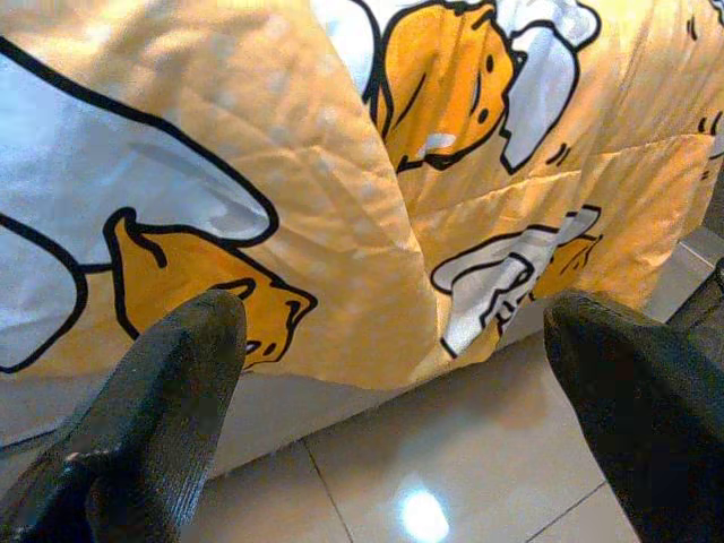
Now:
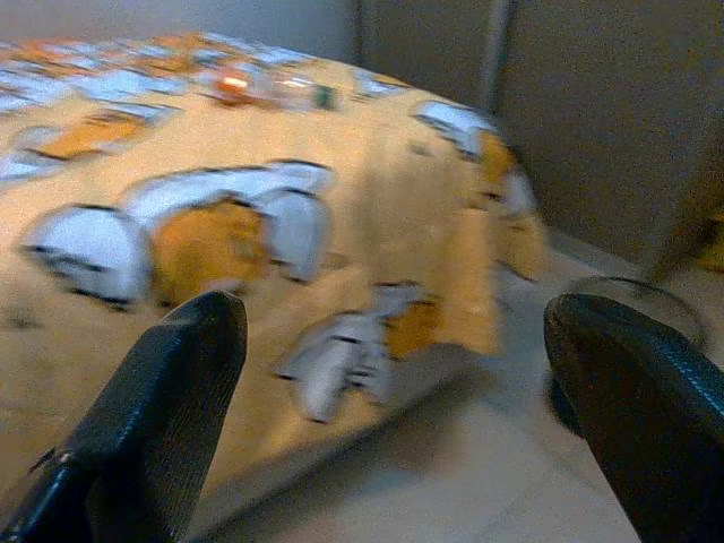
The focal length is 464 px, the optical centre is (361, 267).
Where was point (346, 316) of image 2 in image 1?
[538, 231]
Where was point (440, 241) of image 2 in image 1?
[648, 166]
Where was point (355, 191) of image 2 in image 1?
[619, 61]
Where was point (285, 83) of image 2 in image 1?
out of view
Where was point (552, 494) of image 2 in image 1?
hidden
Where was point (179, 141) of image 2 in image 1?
out of view
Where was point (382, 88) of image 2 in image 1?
out of view
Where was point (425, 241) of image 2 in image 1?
[637, 161]
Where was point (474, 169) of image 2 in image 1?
out of view
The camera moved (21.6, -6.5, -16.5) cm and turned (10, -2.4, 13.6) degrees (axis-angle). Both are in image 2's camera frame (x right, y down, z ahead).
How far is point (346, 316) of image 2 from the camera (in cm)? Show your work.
Same point in image 1: (538, 231)
Lens distortion: small
Without the rotation = (538, 231) rotated by (-10, 2.4, -13.6) degrees = (555, 268)
Disparity in x = 555 − 346 = 209 px
Pixels from centre = 555 − 361 = 194 px
Depth = (focal length × move right − pixels from centre × move ahead) / disparity = (464 × 21.6 − 194 × (-16.5)) / 209 = (10022.4 − (-3201)) / 209 = 13223.4 / 209 = 63.3 cm
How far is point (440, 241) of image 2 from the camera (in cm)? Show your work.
Same point in image 1: (648, 166)
Lens distortion: small
Without the rotation = (648, 166) rotated by (-10, 2.4, -13.6) degrees = (642, 181)
Disparity in x = 642 − 440 = 202 px
Pixels from centre = 642 − 361 = 281 px
Depth = (focal length × move right − pixels from centre × move ahead) / disparity = (464 × 21.6 − 281 × (-16.5)) / 202 = (10022.4 − (-4636.5)) / 202 = 14658.9 / 202 = 72.6 cm
